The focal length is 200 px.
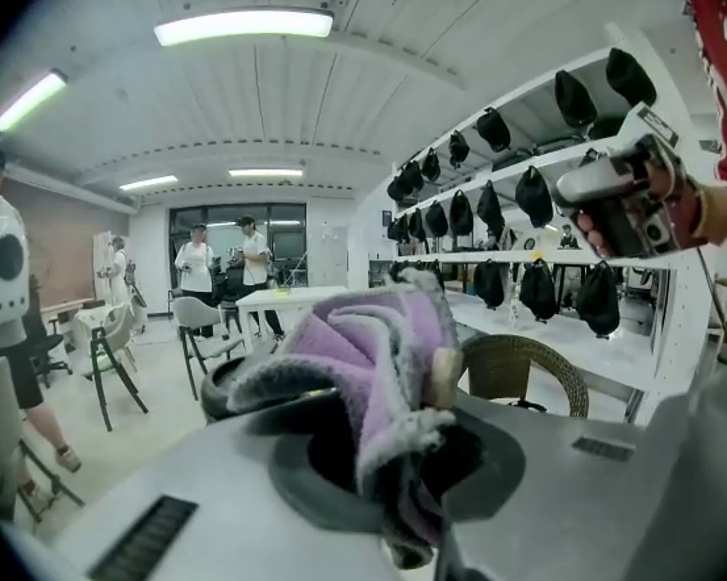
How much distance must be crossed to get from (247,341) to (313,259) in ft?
11.366

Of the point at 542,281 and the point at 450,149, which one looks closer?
the point at 542,281

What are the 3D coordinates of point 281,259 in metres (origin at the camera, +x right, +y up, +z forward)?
(-2.069, 0.772, 4.875)

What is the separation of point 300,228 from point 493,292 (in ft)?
15.997

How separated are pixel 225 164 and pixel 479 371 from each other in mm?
4591

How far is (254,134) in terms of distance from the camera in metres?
2.277

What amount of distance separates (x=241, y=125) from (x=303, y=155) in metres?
1.020

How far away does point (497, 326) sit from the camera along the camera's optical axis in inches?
35.91

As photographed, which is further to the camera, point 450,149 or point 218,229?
point 218,229

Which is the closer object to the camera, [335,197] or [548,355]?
[548,355]

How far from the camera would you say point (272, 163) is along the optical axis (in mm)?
3226

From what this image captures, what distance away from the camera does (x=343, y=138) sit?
2.599m

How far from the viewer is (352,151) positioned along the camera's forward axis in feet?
9.596

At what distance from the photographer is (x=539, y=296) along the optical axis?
0.612m

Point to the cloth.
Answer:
(364, 348)

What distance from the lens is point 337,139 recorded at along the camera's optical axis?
8.606 feet

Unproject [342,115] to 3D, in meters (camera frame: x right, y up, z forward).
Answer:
(-0.329, 2.232, 2.041)

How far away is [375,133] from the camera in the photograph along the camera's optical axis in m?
2.457
